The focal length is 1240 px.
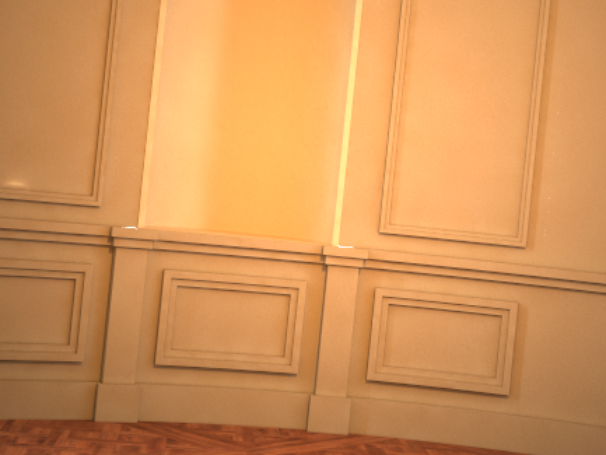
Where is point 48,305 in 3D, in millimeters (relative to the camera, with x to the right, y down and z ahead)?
(-1143, 351, 5620)

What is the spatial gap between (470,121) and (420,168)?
0.33m

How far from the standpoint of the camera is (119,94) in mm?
5683

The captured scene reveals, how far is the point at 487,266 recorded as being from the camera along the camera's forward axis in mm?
5897

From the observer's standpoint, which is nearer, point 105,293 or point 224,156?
point 105,293

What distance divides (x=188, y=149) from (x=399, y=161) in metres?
1.07

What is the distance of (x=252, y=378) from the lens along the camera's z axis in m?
5.94

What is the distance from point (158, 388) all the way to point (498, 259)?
1718 millimetres

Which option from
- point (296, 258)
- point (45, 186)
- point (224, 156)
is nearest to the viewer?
point (45, 186)

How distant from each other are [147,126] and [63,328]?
994 millimetres

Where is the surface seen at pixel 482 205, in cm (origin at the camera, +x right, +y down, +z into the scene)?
(86, -11, 594)

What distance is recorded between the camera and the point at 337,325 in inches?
234

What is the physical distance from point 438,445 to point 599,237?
1.24 meters

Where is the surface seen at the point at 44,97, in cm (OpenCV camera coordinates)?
(-115, -58, 554)

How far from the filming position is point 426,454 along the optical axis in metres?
5.66

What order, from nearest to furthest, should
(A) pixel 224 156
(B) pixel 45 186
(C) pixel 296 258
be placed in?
(B) pixel 45 186
(C) pixel 296 258
(A) pixel 224 156

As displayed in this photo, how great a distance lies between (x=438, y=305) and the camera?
596 centimetres

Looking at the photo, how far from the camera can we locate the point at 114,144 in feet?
18.7

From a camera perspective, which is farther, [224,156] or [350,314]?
[224,156]

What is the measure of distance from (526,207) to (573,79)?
0.65m

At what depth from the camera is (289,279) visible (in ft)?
19.5

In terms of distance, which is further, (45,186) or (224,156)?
(224,156)

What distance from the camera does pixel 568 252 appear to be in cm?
587
